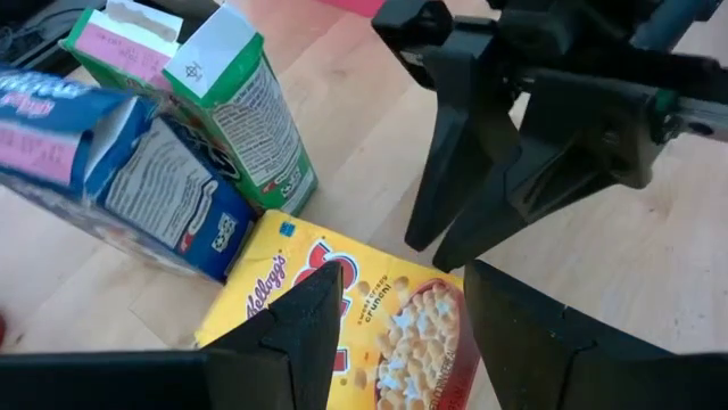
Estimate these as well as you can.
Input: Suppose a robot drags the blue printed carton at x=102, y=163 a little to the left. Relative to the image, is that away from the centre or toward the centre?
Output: away from the centre
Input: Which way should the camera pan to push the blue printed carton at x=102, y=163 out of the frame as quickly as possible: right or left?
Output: right
